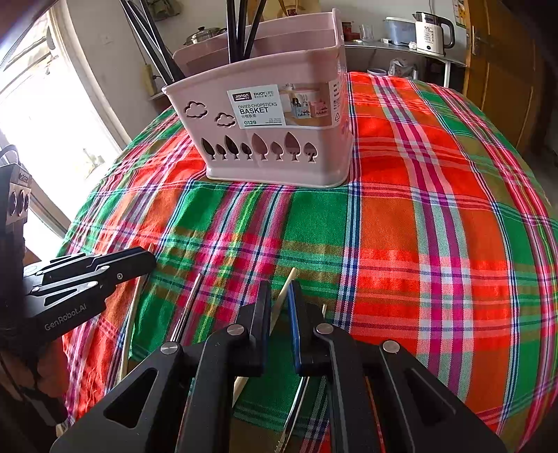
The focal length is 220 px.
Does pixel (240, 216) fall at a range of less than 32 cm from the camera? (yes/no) Yes
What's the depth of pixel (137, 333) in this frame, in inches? 5.1
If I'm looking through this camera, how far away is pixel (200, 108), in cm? 14.3
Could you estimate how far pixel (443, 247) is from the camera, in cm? 11.4
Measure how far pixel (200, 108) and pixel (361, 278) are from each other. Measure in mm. 172
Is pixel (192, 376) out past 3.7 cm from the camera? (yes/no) Yes
